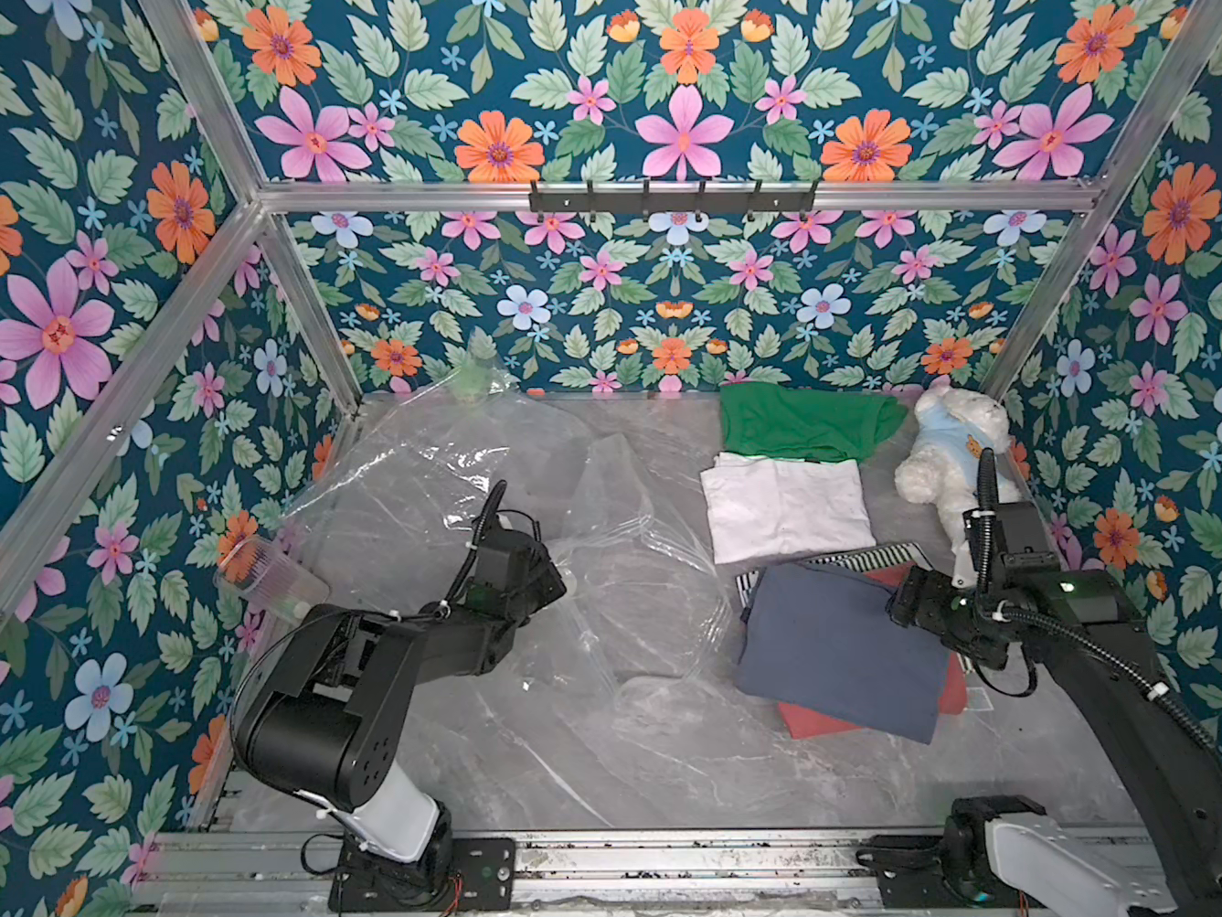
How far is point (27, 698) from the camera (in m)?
0.627
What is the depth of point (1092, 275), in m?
1.002
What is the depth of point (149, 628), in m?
0.781
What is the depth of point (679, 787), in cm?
81.6
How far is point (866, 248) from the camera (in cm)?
104.1
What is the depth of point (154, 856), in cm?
77.2
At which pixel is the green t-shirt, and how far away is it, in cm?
(772, 420), 117.6 cm
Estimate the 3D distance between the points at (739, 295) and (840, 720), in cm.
66.4
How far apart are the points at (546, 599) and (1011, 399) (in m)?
0.915
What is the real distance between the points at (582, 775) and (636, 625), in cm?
20.7
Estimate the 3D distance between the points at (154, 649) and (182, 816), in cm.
21.4
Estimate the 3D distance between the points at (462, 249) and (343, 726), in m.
0.759
